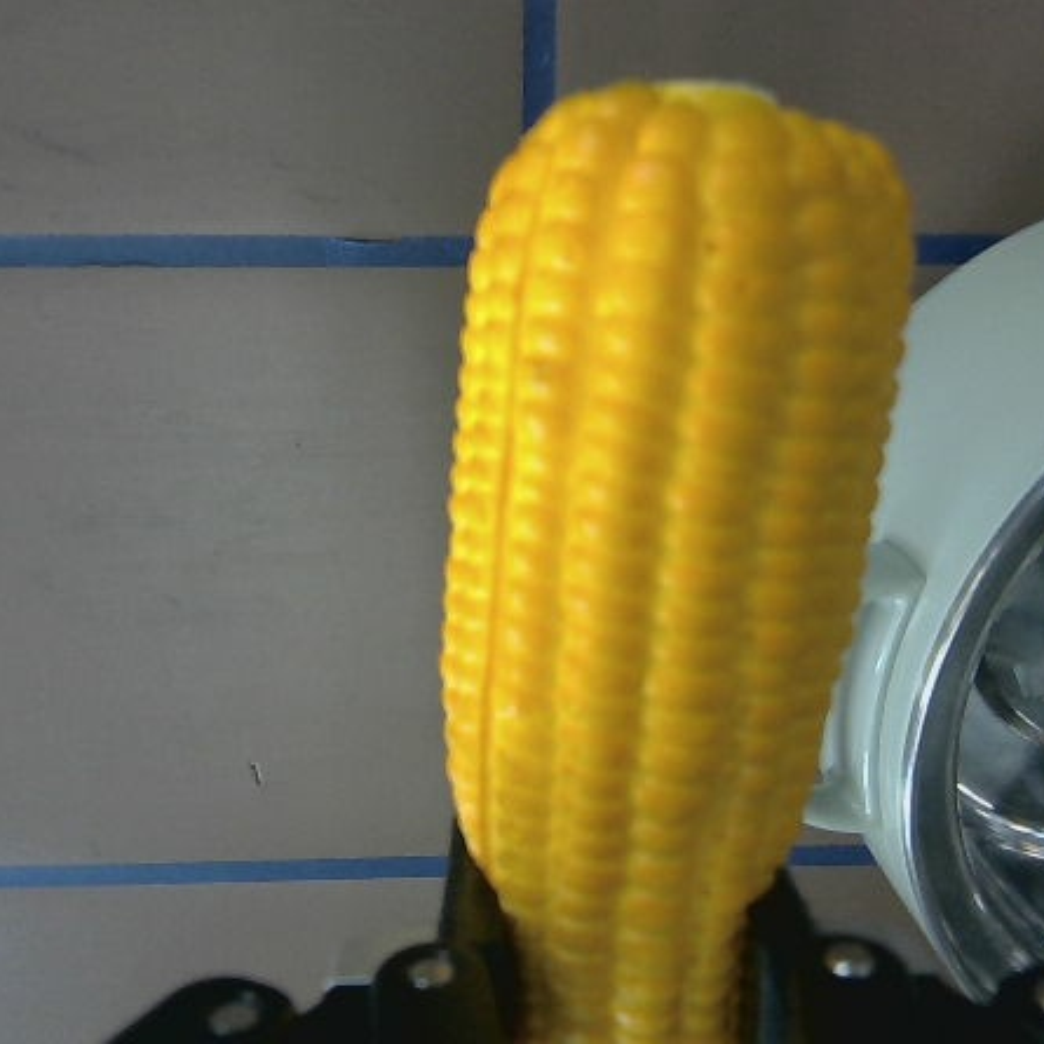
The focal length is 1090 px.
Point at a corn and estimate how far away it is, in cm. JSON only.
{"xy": [688, 270], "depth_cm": 10.2}
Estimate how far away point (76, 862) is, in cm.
41.8
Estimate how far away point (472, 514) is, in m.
0.12
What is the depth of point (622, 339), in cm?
10.5
